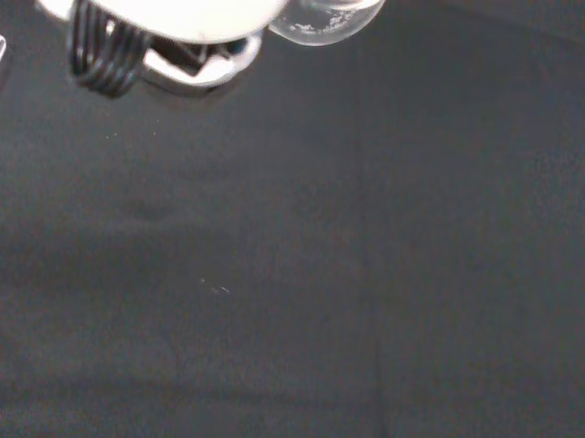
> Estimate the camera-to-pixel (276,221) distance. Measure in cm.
37.4 centimeters.
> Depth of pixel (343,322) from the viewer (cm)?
35.0 centimeters.
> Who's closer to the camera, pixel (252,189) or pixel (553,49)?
Pixel (252,189).
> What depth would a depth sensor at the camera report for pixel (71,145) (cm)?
35.8 centimeters.
